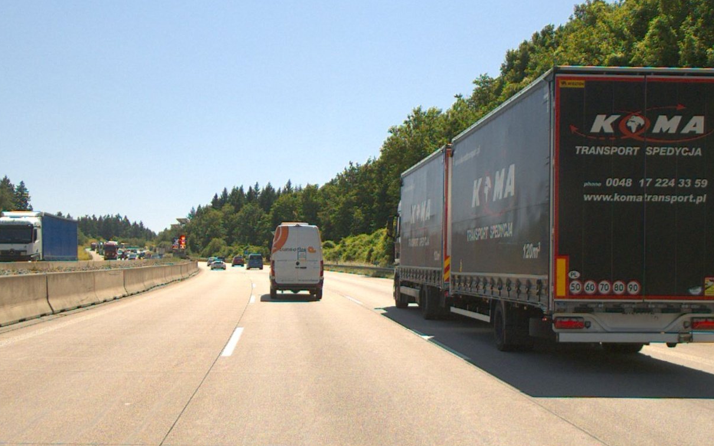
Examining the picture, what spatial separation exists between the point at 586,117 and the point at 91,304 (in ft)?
67.4

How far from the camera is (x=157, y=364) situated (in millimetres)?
13815

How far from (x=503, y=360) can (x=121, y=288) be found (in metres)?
23.2

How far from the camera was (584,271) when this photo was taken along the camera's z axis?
12203 millimetres

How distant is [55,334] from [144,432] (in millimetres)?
11337

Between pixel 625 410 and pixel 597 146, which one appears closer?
pixel 625 410

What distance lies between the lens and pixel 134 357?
47.9 ft

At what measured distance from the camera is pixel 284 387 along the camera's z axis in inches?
455

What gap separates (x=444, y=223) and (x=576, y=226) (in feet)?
29.6

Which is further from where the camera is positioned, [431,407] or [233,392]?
[233,392]

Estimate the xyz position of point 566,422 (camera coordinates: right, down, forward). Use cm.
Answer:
(204, 185, 931)

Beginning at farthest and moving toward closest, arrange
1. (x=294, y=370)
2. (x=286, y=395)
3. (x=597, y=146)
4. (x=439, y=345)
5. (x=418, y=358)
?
(x=439, y=345) → (x=418, y=358) → (x=294, y=370) → (x=597, y=146) → (x=286, y=395)

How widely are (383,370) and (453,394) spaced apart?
8.50 feet

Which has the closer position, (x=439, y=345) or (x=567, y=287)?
(x=567, y=287)

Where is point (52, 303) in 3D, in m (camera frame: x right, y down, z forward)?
(-8.03, 2.03, 24.75)

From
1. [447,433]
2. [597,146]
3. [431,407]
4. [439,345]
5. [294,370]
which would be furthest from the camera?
[439,345]

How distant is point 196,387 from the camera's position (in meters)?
11.2

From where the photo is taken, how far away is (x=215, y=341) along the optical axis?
17631 mm

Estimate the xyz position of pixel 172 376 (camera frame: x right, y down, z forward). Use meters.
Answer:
(-2.43, 1.92, 12.38)

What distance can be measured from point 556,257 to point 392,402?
3864mm

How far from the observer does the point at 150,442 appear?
7.86m

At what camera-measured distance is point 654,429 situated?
29.9 ft

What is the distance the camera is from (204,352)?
51.0ft
